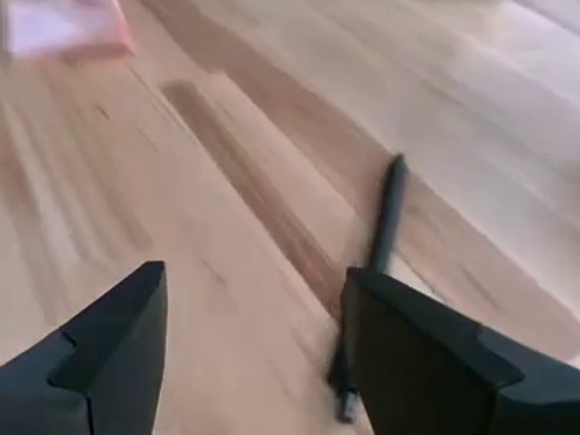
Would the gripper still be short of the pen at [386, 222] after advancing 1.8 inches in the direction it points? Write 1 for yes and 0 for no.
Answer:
1
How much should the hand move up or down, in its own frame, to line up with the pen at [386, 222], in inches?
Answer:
down: 1.6 inches
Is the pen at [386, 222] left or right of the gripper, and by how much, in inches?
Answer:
right: 2.6 inches
